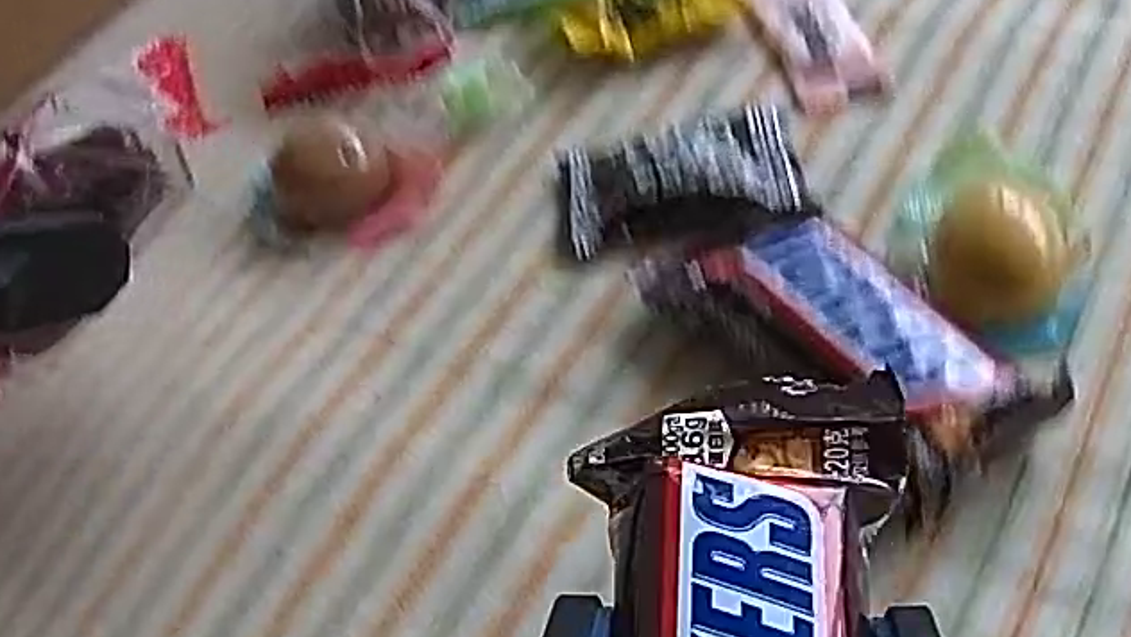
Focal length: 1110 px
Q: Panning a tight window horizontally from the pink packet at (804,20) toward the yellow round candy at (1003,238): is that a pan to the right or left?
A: right
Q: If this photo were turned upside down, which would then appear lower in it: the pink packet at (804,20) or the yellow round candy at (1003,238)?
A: the pink packet
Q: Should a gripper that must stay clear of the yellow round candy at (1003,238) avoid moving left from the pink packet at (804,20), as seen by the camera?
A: no
